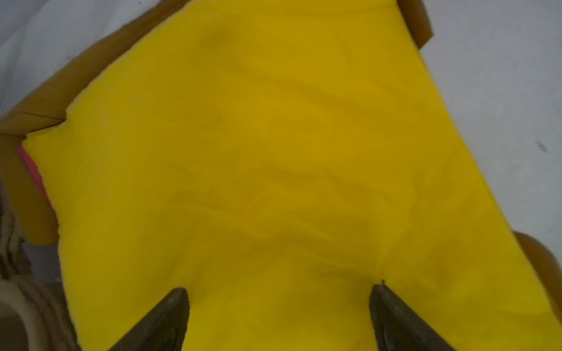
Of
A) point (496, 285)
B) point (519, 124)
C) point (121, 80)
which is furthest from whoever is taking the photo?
point (519, 124)

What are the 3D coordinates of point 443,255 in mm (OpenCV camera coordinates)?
(63, 29, 87)

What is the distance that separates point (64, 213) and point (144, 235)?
0.05 metres

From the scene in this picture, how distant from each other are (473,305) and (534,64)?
0.13m

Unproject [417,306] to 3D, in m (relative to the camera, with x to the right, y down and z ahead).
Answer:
(0.054, 0.049, 0.089)

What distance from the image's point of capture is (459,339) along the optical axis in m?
0.09

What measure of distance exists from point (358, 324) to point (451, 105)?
125 mm

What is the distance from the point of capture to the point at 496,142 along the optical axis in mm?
128

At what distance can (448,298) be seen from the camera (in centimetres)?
8.6

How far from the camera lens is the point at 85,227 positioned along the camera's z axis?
0.365 feet

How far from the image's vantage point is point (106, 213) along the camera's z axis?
0.356ft

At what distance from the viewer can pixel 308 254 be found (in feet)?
0.31

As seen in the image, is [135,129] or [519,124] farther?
[519,124]

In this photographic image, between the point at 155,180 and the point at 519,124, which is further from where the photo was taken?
the point at 519,124

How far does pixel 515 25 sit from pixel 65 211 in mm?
265

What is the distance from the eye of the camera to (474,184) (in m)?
0.09

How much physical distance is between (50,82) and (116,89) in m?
0.04

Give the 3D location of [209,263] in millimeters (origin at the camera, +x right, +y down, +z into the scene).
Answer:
(-33, 38, 101)

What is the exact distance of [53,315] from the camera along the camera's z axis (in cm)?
12.5

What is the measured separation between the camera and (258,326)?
0.10m

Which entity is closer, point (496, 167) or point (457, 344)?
point (457, 344)

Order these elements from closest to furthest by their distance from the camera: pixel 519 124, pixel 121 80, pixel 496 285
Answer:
pixel 496 285 → pixel 121 80 → pixel 519 124
